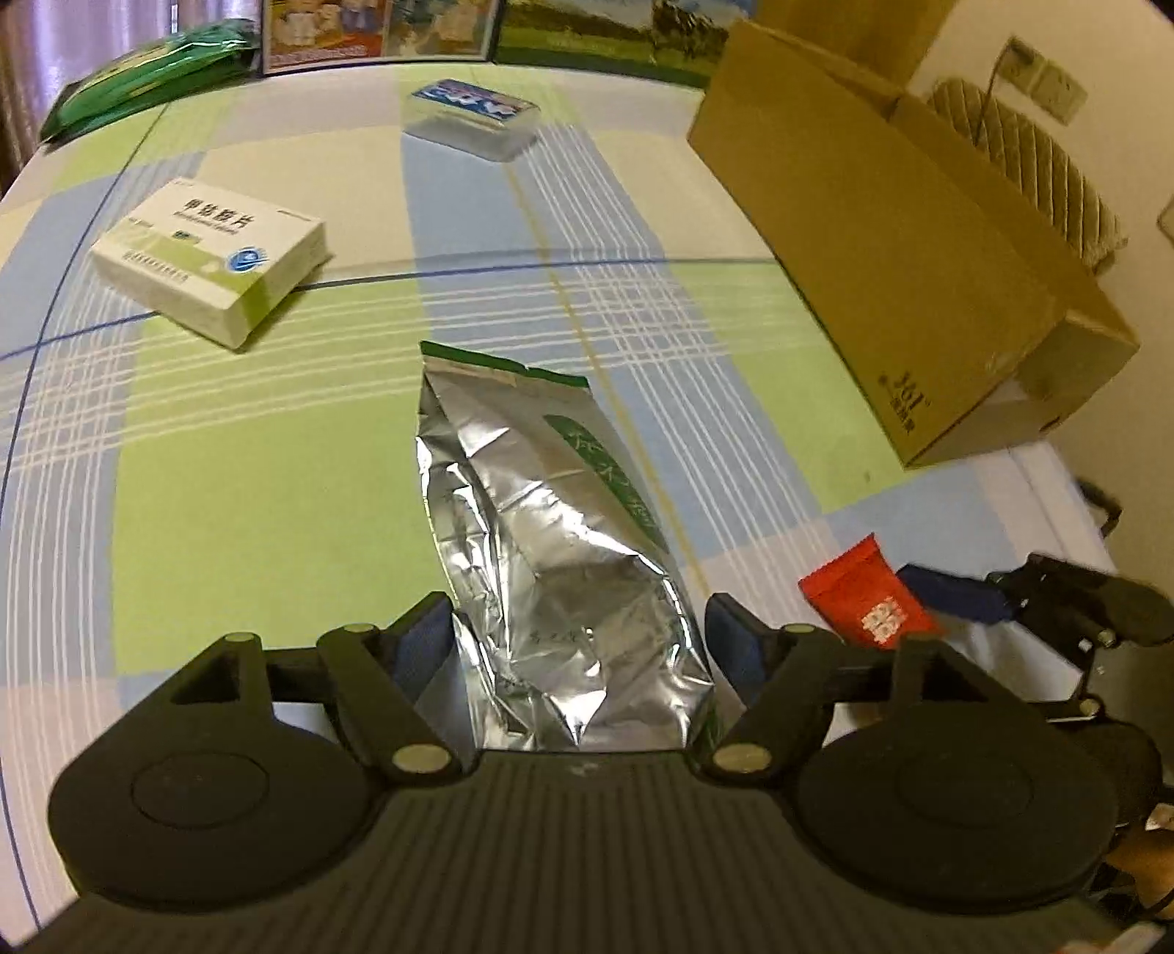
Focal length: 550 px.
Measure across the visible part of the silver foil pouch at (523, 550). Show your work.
Real span ≈ 5.8 cm
Endpoints: (445, 567), (656, 523)
Apparent span = √((656 - 445)² + (567 - 523)²) = 216 px
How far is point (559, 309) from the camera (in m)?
0.262
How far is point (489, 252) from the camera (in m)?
0.271
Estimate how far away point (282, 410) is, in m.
0.195
